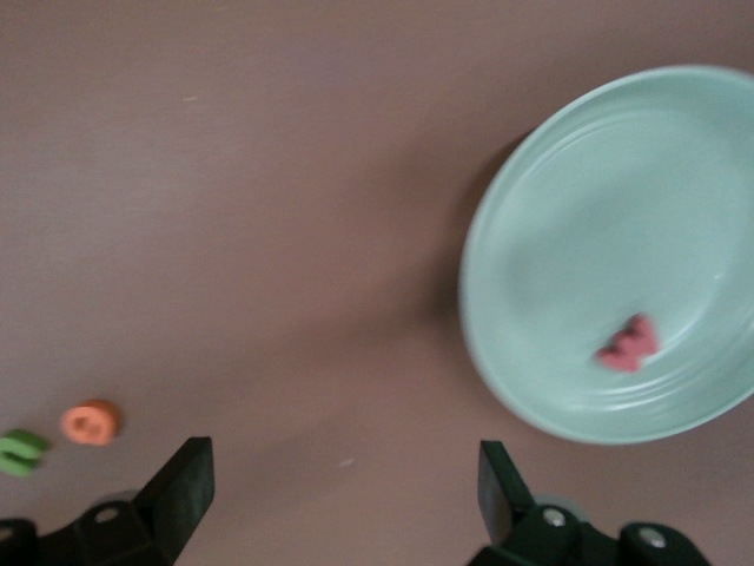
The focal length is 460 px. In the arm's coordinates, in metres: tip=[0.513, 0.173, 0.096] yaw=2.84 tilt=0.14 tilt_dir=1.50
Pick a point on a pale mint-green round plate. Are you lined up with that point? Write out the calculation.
Pale mint-green round plate: at (616, 215)
Spot straight below the gripper: (353, 344)
Error right in the picture ≈ 0.143 m
Error up in the picture ≈ 0.073 m
Picture right, in the arm's axes = (cos(yaw), sin(yaw)) = (cos(2.84), sin(2.84)) = (-0.955, 0.297)
Picture up, in the arm's axes = (-sin(yaw), cos(yaw)) = (-0.297, -0.955)
Move = error right × picture right + error up × picture up = 0.143 × (-0.955, 0.297) + 0.073 × (-0.297, -0.955) = (-0.158, -0.027) m
Target = tip + move = (0.513, 0.173) + (-0.158, -0.027) = (0.355, 0.146) m
Length of the move = √((-0.158)² + (-0.027)²) = 0.160 m
Lined up (within 0.02 m)? 0.160 ≥ 0.02, so no
